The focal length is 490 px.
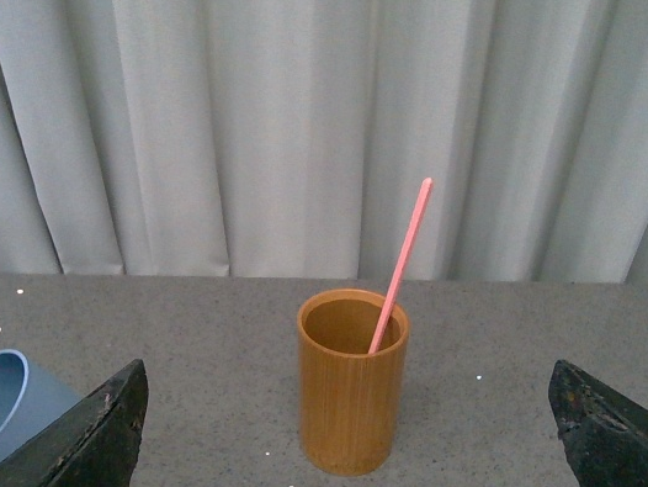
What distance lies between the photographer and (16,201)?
58.3cm

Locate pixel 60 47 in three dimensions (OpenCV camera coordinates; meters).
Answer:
(-0.274, -0.204, 0.502)

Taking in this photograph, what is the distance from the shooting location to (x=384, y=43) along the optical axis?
1.826ft

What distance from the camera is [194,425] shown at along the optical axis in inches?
16.84

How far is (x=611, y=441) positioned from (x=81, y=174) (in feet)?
1.96

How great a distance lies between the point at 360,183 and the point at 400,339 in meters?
0.30

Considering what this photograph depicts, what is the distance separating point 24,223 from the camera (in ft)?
1.97

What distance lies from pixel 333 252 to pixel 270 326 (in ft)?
0.44

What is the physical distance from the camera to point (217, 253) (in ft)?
2.08

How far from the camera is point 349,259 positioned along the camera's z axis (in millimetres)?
647

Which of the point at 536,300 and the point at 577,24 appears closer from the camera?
the point at 577,24

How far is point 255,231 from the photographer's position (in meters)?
0.64

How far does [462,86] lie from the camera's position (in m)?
0.54

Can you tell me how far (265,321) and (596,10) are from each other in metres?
0.48

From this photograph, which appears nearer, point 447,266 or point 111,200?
point 111,200

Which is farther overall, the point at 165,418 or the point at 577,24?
the point at 577,24

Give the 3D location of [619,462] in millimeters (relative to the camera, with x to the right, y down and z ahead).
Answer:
(49, 36, 82)

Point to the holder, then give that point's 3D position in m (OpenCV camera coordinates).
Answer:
(352, 387), at (0.020, 0.101, 0.343)
